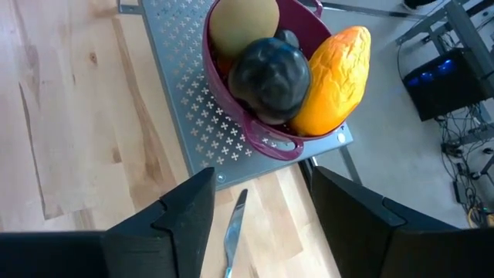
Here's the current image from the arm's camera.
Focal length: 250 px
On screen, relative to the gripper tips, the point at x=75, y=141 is higher.
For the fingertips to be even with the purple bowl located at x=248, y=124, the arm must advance 6.8 cm.
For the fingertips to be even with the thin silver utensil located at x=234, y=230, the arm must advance 19.3 cm.
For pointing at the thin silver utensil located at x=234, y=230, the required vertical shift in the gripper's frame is down.
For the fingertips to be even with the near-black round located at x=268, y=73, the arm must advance 6.2 cm.
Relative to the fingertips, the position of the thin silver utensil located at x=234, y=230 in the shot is lower.
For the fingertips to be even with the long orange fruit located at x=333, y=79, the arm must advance 9.7 cm.
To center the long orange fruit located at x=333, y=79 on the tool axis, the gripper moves 5.5 cm to the right and 3.0 cm up.
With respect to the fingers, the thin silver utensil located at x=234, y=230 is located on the left.
